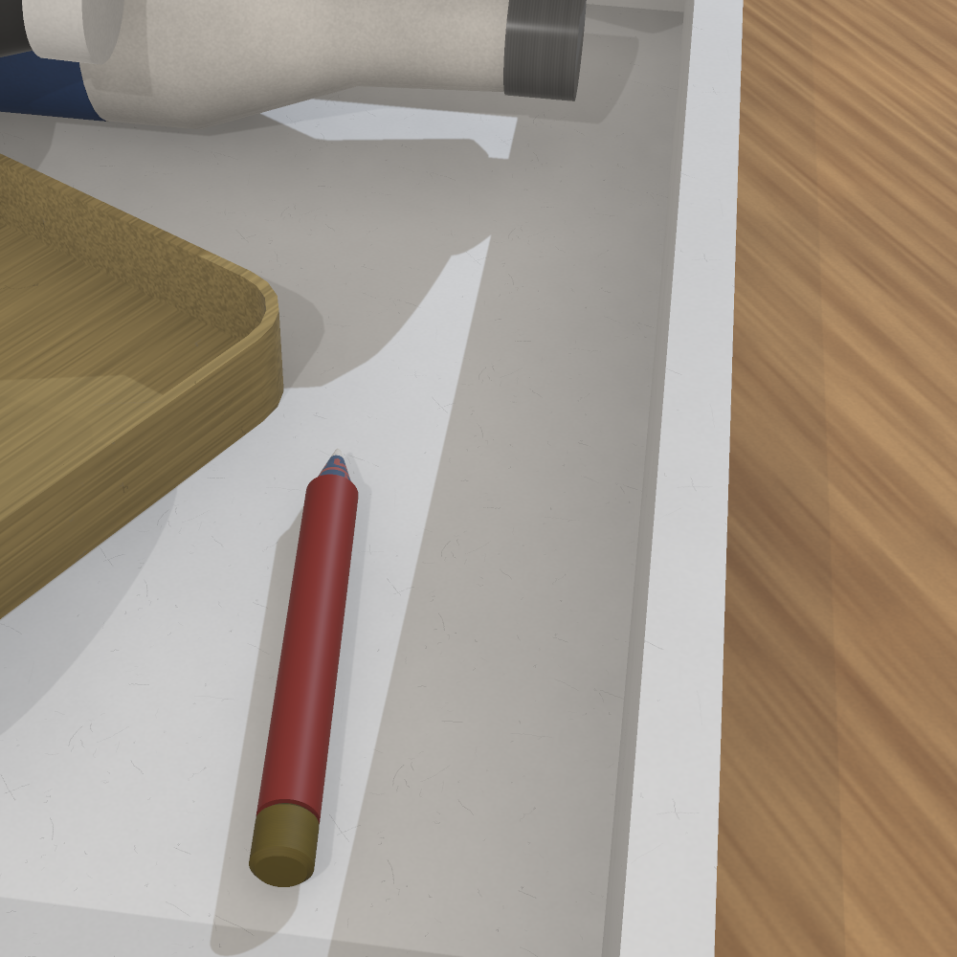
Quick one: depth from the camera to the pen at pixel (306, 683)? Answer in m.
0.28m

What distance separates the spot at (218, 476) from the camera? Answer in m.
0.34m

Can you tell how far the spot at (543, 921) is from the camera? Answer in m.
0.26m

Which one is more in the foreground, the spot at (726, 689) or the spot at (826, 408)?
The spot at (726, 689)

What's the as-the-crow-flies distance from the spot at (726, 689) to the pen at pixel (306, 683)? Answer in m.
0.07m

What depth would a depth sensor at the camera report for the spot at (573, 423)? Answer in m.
0.35m

